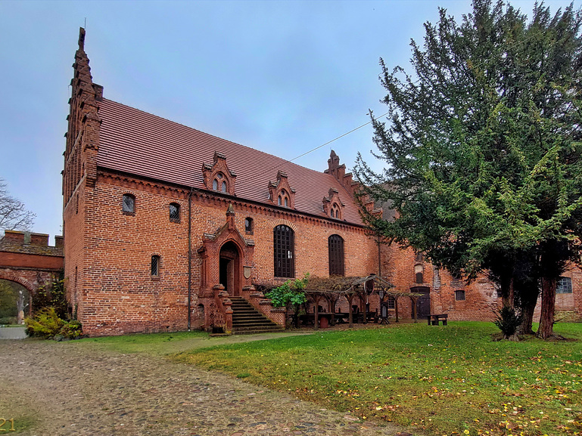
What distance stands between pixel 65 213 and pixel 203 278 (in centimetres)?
910

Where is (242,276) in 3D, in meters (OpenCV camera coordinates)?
(-2.40, 2.90, 20.91)

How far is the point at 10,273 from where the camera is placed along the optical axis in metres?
19.9

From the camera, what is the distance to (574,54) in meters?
11.0

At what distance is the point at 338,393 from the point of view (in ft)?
20.5

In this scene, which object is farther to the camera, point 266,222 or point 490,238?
point 266,222

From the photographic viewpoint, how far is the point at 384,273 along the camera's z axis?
30.3 meters

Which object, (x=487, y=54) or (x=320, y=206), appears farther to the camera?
(x=320, y=206)

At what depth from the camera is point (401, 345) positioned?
11.3m

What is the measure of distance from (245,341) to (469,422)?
9.86m

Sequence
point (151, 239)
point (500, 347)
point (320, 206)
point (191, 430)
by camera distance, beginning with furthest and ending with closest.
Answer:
point (320, 206) > point (151, 239) > point (500, 347) > point (191, 430)

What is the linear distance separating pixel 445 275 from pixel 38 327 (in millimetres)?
22411

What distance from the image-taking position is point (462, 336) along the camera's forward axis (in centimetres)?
1314

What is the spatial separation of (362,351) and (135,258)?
1136cm

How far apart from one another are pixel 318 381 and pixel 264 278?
15.6 metres

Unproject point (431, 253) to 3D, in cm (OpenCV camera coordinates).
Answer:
(415, 105, 1216)

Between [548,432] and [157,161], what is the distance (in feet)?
63.1

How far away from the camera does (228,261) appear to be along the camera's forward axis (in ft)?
70.4

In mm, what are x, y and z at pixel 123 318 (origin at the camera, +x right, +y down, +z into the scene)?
(-6741, 4071, 17182)

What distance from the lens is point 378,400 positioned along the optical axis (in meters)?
5.78

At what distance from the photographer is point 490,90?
9.67 metres

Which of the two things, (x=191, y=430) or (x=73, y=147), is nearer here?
(x=191, y=430)

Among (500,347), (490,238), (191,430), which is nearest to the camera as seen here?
(191,430)
